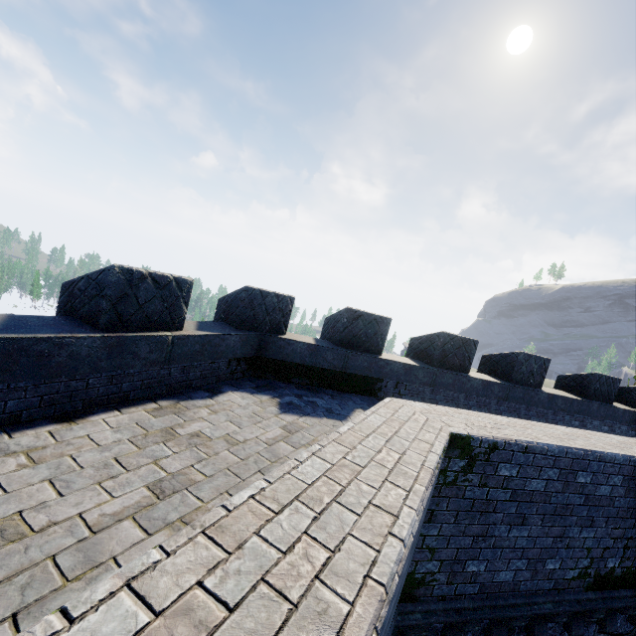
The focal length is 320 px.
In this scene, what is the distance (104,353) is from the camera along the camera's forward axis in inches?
166

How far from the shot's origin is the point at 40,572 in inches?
85.3

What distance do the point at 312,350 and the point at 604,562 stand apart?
6.47 meters

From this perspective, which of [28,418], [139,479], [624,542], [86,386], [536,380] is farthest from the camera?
[536,380]

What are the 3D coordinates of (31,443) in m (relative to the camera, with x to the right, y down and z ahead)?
(-3.02, 1.32, 3.35)

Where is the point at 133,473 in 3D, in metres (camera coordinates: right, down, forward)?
(-1.92, 1.62, 3.32)

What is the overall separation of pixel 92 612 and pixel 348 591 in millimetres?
1030

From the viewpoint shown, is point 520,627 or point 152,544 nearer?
point 152,544

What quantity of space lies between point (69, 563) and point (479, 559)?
502 centimetres

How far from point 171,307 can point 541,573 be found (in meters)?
7.24

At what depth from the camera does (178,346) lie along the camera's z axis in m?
5.25

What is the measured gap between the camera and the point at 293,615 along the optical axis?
1.31m

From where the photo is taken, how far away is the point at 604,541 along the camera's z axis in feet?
17.5

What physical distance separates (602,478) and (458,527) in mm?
2711

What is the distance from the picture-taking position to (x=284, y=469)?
230 centimetres

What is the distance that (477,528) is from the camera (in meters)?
4.47

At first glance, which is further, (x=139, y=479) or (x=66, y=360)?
(x=66, y=360)

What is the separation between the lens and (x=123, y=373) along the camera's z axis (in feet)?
14.9

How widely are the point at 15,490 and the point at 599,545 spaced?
26.6ft

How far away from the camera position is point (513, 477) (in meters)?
4.50

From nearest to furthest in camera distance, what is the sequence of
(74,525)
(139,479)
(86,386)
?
1. (74,525)
2. (139,479)
3. (86,386)

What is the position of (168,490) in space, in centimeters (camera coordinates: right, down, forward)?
(-152, 175, 323)

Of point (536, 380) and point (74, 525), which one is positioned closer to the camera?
point (74, 525)
